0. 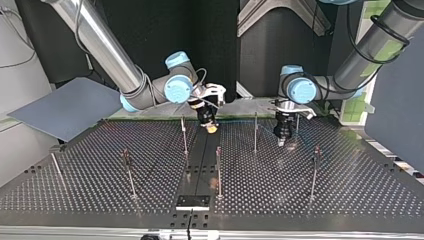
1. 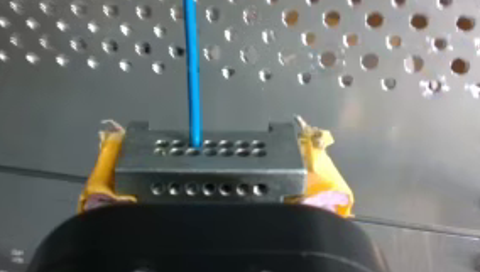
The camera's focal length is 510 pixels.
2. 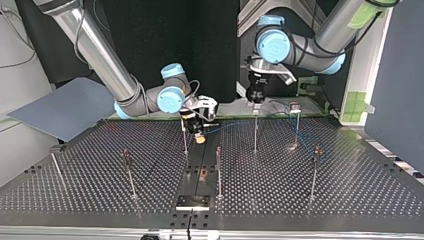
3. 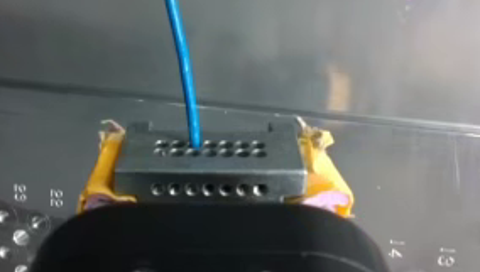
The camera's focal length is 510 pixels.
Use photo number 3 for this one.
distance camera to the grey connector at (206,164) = 114 millimetres
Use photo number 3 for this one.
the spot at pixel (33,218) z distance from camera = 252 millimetres
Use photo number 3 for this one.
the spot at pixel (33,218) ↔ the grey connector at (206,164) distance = 172 millimetres
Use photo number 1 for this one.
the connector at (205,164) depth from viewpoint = 112 millimetres
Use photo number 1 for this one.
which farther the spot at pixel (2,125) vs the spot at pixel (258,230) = the spot at pixel (2,125)
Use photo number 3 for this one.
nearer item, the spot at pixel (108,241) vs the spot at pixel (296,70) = the spot at pixel (108,241)
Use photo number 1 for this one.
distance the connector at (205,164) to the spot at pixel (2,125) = 239 millimetres
